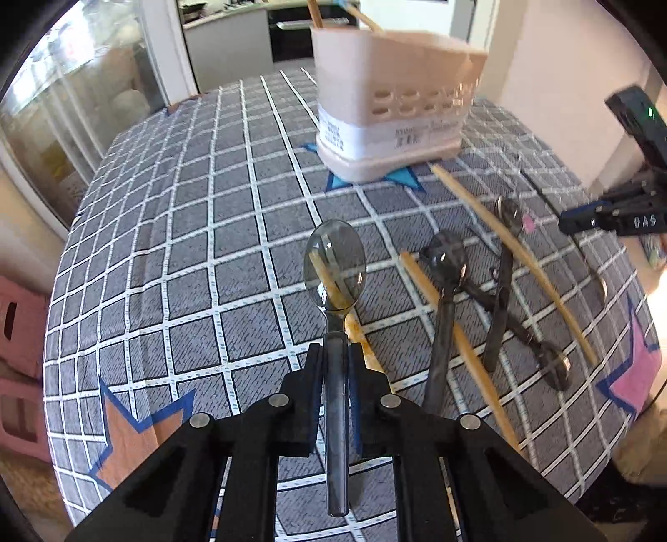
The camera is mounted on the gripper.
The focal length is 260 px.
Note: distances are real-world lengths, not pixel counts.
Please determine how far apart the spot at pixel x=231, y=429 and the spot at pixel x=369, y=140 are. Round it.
Approximately 0.20 metres.
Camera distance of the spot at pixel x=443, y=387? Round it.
0.13 metres, roughly.
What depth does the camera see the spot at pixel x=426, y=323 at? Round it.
Looks like 0.16 metres.
